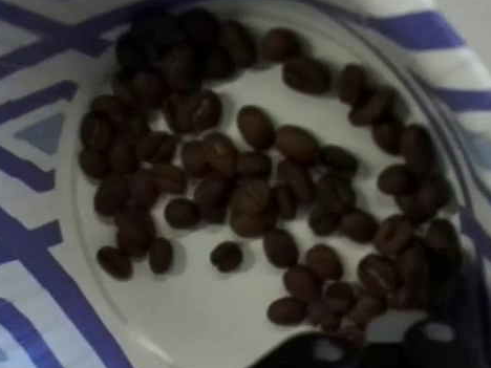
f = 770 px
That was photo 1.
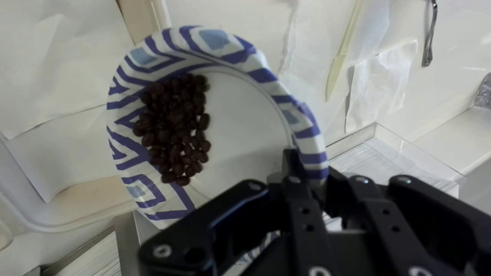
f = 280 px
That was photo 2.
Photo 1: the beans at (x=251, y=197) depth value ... 18 centimetres
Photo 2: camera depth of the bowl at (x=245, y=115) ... 18 centimetres
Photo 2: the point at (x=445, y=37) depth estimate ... 44 centimetres
